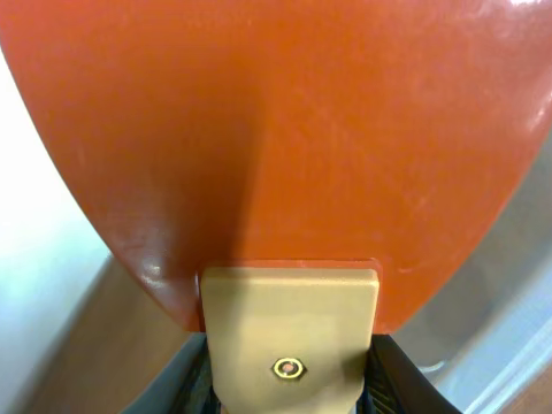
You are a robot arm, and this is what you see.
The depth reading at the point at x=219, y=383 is 8 centimetres.
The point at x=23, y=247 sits 40 centimetres from the camera.
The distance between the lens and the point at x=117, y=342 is 49 centimetres.
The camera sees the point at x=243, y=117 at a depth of 6 centimetres.
